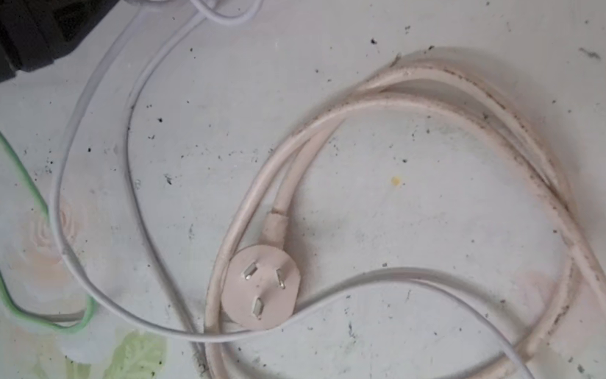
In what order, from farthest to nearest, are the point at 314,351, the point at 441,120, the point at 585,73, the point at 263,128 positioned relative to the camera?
1. the point at 263,128
2. the point at 314,351
3. the point at 441,120
4. the point at 585,73

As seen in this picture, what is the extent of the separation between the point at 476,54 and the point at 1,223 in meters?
0.297

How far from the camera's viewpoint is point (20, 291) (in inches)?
12.89

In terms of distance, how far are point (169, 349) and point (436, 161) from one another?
0.557 feet

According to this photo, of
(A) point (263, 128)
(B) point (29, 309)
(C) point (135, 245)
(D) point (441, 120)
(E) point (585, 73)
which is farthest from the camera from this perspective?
(B) point (29, 309)

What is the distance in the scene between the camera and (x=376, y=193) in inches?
8.91

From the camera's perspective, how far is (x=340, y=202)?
0.768 ft

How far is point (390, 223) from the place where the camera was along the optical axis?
222mm

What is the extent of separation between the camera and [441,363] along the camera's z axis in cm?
20.8

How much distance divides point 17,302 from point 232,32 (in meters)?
0.204

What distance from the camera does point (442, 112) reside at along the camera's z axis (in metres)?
0.202

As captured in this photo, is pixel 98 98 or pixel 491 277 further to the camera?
pixel 98 98

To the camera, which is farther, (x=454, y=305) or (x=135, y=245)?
(x=135, y=245)

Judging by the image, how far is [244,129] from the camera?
26.1 cm

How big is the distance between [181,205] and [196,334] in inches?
2.51

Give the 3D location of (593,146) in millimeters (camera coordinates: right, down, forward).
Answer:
(118, -16, 185)

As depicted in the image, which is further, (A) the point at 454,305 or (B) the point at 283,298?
(B) the point at 283,298

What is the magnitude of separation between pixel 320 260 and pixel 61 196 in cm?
16.9

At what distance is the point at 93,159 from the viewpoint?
306mm

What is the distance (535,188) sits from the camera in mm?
177

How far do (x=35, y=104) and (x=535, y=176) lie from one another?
0.955 feet

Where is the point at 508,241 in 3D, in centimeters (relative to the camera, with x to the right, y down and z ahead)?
(8.8, 2.1, 19.8)

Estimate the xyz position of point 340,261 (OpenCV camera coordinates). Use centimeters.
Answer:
(1.9, 3.3, 23.2)
